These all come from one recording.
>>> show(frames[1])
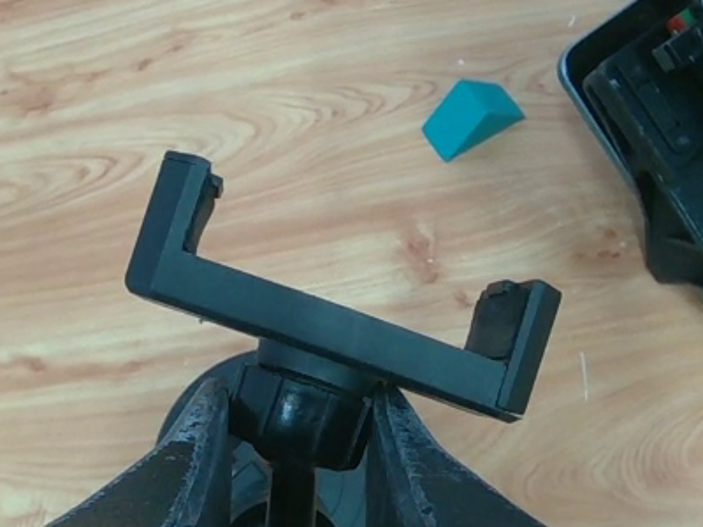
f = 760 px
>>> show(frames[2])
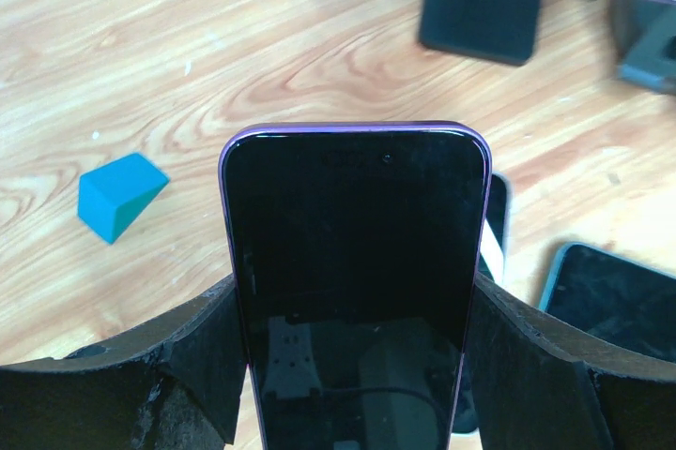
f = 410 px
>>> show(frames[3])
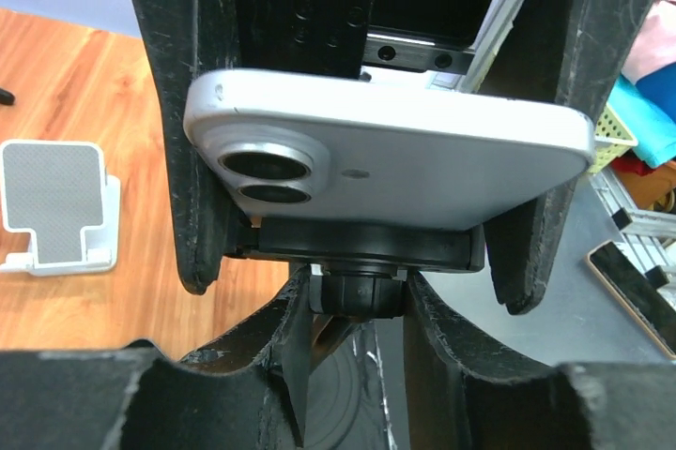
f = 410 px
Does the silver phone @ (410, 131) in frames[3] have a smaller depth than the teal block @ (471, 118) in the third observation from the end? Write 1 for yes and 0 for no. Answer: 1
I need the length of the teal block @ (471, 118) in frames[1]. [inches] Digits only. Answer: 1.9
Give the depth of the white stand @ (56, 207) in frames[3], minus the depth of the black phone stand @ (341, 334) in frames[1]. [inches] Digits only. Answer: 7.1
